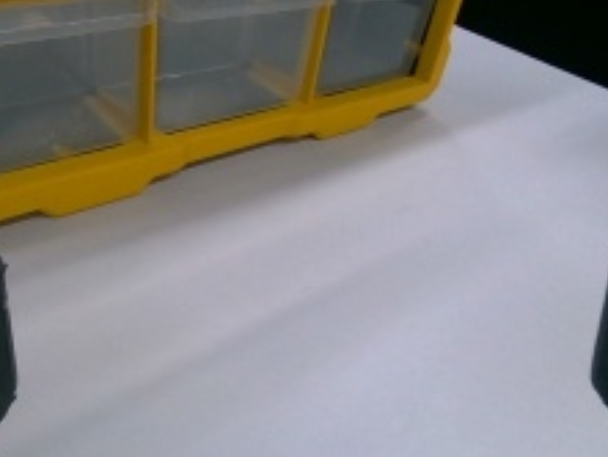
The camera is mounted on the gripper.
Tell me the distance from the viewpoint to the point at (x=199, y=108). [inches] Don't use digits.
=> thirteen inches
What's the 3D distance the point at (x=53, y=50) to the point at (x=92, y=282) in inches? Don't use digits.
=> four inches
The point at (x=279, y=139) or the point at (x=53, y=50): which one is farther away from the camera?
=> the point at (x=279, y=139)
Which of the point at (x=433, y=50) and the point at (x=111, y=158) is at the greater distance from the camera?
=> the point at (x=433, y=50)
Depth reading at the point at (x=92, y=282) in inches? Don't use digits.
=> ten inches
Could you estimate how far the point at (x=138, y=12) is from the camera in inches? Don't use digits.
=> eleven inches
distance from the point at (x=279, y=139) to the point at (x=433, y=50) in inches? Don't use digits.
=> six inches
